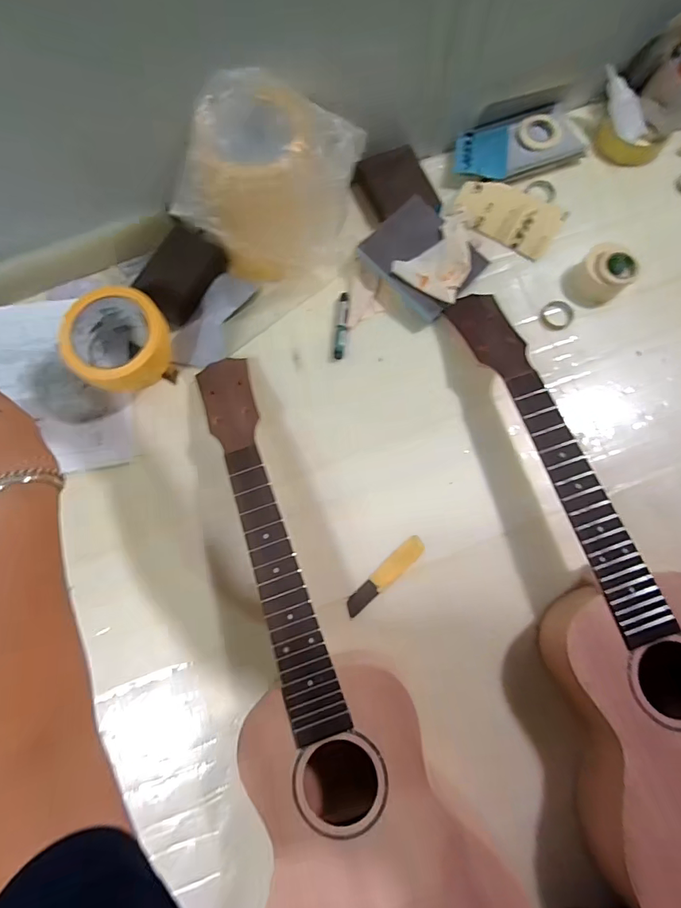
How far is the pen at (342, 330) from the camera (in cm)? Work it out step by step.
Edges: (344, 292), (338, 360)
Real span across the view: about 7.8 cm
Apparent span = sqrt((344 - 338)^2 + (360 - 292)^2) = 68 px
Focal length: about 450 px
Distance = focal length * real span / apparent span = 450 * 7.8 / 68 = 51.6 cm
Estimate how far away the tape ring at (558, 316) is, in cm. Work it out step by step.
Edges: (539, 316), (574, 316)
Real span across the view: about 4.1 cm
Apparent span = 574 - 539 = 35 px
Distance = focal length * real span / apparent span = 450 * 4.1 / 35 = 52.7 cm
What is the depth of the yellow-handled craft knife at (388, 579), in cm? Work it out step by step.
Edges: (421, 540), (348, 614)
Real span across the view: about 10.5 cm
Apparent span = sqrt((421 - 348)^2 + (614 - 540)^2) = 104 px
Distance = focal length * real span / apparent span = 450 * 10.5 / 104 = 45.4 cm
